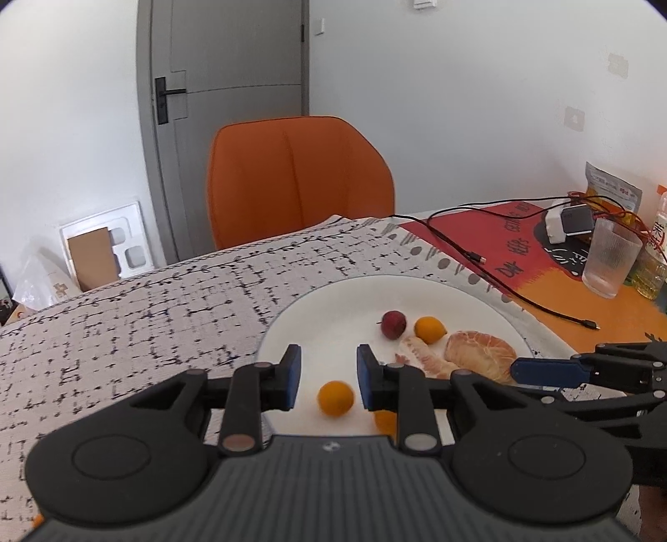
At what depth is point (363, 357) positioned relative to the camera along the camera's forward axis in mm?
125

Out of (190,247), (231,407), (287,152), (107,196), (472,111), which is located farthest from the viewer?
(190,247)

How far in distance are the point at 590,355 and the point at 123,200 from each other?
1681 mm

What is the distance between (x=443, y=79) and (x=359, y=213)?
55.1cm

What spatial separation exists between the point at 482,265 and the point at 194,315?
0.370 m

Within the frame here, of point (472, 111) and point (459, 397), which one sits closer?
point (459, 397)

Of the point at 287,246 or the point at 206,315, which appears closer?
the point at 206,315

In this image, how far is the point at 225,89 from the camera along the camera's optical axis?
1.258 m

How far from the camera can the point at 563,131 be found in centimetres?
54.4

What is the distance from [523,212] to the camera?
60.1 cm

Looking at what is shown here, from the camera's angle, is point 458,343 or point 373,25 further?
point 373,25

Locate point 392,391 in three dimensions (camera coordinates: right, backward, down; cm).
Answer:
(2.0, -9.7, 3.8)

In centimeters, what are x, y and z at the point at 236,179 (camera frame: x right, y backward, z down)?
(-18.9, -58.2, -19.9)

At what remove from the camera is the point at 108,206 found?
121.3 centimetres

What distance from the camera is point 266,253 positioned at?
402mm

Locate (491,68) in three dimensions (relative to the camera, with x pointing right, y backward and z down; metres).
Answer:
(0.454, -0.639, -0.592)

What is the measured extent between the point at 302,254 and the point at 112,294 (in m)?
0.256

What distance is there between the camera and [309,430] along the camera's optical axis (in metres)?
0.176

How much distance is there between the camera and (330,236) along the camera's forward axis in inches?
17.52

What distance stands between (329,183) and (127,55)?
4.027ft

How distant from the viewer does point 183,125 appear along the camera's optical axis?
1.241m

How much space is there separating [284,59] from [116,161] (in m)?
0.990

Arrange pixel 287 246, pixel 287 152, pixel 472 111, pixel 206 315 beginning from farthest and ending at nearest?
pixel 472 111, pixel 287 152, pixel 287 246, pixel 206 315
